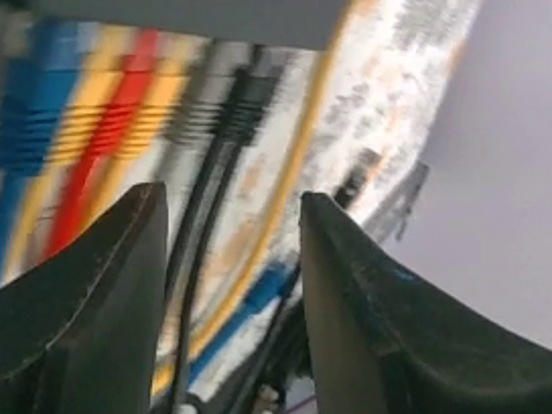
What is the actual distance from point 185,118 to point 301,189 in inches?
8.11

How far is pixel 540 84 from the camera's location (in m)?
0.75

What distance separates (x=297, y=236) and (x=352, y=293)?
34.7cm

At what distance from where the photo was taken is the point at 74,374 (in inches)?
2.69

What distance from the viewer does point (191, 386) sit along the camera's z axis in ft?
1.27

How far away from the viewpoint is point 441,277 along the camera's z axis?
86.7 cm

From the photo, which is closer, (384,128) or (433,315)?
(433,315)

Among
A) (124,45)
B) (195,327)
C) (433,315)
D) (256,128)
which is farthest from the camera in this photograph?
(195,327)

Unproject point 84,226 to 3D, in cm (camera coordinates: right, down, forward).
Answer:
(-4.6, 0.4, 19.0)

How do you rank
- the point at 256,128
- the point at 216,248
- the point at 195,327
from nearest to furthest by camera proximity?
the point at 256,128 → the point at 216,248 → the point at 195,327

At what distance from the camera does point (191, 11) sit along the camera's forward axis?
15.6cm

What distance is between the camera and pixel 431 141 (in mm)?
816

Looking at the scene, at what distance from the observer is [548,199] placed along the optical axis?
0.79 m

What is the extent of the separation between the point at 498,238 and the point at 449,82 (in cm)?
16.7

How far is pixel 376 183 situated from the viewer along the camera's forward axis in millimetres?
632

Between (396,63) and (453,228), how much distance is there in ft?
1.22

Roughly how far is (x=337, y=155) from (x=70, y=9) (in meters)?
0.35

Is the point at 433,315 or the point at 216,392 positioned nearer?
the point at 433,315

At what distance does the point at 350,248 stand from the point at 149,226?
3.2cm

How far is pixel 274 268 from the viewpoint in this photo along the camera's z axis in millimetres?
424

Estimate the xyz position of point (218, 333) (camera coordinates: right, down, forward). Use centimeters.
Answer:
(-2.8, 5.9, 38.6)

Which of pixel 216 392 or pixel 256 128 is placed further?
pixel 216 392

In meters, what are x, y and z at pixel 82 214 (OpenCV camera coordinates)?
(-0.046, 0.001, 0.187)
